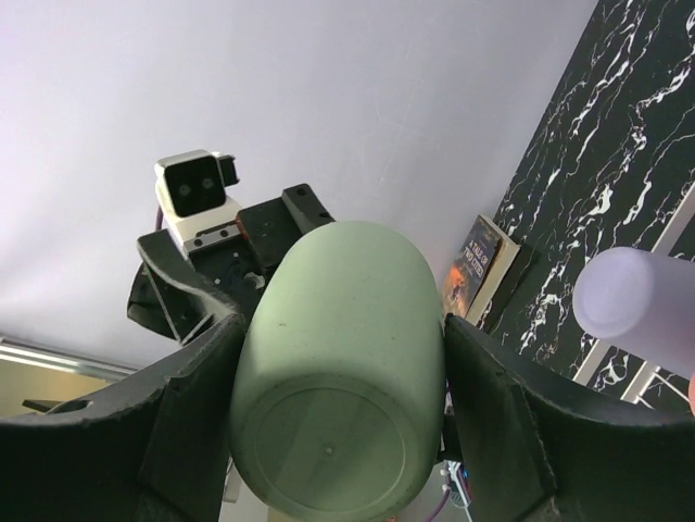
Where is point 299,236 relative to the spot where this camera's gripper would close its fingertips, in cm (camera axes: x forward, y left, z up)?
(17.1, 3.8, 4.1)

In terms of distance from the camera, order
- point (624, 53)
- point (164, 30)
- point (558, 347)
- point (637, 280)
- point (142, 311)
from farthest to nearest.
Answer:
point (164, 30), point (624, 53), point (558, 347), point (142, 311), point (637, 280)

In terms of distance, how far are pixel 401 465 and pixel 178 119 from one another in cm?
72.6

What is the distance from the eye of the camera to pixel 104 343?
84.3cm

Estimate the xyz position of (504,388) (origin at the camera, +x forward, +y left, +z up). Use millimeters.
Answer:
(84, -30, -24)

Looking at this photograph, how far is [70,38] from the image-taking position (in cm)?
63.8

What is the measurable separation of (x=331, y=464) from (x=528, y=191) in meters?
0.68

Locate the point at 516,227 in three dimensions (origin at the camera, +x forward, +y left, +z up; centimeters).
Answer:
(70.1, -27.2, 6.2)

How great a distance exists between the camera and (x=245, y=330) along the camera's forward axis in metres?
0.13

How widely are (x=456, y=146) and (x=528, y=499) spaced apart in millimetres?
751

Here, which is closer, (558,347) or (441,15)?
(558,347)

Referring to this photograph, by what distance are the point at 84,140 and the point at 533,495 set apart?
821 mm

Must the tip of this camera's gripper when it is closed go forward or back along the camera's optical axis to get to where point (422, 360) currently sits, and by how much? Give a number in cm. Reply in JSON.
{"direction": "back", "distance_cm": 4.0}

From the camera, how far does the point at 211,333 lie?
0.390ft

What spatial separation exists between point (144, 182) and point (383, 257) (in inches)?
28.07

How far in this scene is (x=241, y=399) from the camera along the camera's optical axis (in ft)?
0.33

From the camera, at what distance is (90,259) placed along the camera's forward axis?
2.542ft

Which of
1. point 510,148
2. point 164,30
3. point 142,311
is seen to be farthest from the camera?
point 510,148

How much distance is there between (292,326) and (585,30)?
788mm

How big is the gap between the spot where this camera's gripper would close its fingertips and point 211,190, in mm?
222

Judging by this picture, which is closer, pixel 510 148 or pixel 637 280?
pixel 637 280

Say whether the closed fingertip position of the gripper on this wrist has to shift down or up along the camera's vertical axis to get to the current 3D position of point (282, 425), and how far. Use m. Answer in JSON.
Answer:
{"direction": "down", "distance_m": 0.018}

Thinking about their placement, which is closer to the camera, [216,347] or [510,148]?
[216,347]

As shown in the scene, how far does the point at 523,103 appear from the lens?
2.436 feet

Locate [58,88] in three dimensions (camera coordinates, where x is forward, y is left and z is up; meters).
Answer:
(0.662, 0.463, 0.279)

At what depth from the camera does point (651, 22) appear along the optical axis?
54.1 cm

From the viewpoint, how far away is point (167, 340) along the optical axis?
2.805 feet
